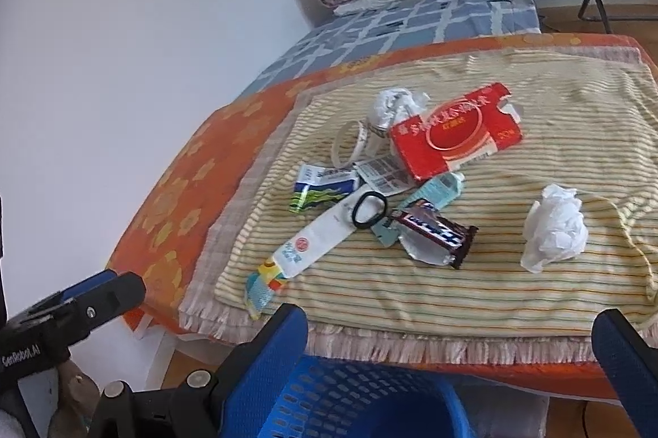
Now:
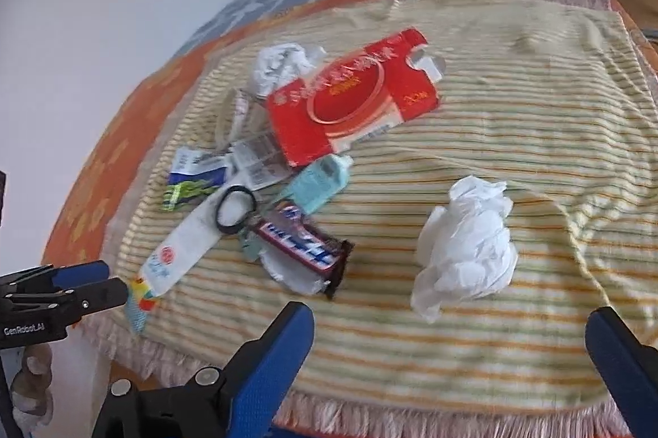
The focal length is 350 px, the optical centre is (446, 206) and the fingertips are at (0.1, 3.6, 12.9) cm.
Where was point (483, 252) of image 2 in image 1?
[569, 226]
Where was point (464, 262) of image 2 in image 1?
[558, 232]
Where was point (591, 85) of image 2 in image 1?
[628, 124]
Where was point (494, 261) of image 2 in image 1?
[575, 232]
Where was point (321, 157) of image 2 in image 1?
[440, 173]
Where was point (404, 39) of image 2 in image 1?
[493, 90]
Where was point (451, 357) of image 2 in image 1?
[548, 300]
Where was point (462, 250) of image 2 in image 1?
[556, 224]
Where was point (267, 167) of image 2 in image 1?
[389, 181]
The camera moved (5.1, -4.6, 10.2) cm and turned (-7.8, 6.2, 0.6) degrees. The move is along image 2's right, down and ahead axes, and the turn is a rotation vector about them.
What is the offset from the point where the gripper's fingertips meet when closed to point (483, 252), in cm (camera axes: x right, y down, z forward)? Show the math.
Match in image 1: (569, 226)
Lens distortion: small
Without the rotation = (569, 226) rotated by (7.8, -6.2, -0.6) degrees = (528, 177)
Shift in y = 177 − 252 = -75 px
Pixels from centre = 177 − 206 = -29 px
Depth = (focal length × move down − pixels from centre × move ahead) ÷ shift = (350 × (-4.6) − (-29) × 10.2) ÷ (-75) = (-1610 − (-295.8)) ÷ (-75) = -1314.2 ÷ (-75) = 17.5 cm
Right of the camera = (x − centre x) × depth ÷ focal length = (483 − 446) × 17.5 ÷ 350 = 1.9 cm
Down from the camera = (y − centre y) × depth ÷ focal length = (252 − 206) × 17.5 ÷ 350 = 2.3 cm
Offset = (right, down, depth) − fingertips = (1.9, 2.3, 17.5) − (0.1, 3.6, 12.9) = (1.8, -1.3, 4.6) cm
Is that point where the fingertips would close? no
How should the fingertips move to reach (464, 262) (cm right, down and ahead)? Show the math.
Match in image 1: (558, 232)
Lens distortion: small
Without the rotation = (558, 232) rotated by (7.8, -6.2, -0.6) degrees = (517, 183)
Shift in y = 183 − 262 = -79 px
Pixels from centre = 183 − 206 = -23 px
Depth = (focal length × move down − pixels from centre × move ahead) ÷ shift = (350 × (-4.6) − (-23) × 10.2) ÷ (-79) = (-1610 − (-234.6)) ÷ (-79) = -1375.4 ÷ (-79) = 17.4 cm
Right of the camera = (x − centre x) × depth ÷ focal length = (464 − 446) × 17.4 ÷ 350 = 0.9 cm
Down from the camera = (y − centre y) × depth ÷ focal length = (262 − 206) × 17.4 ÷ 350 = 2.8 cm
Offset = (right, down, depth) − fingertips = (0.9, 2.8, 17.4) − (0.1, 3.6, 12.9) = (0.8, -0.8, 4.5) cm
Is that point where the fingertips would close? no
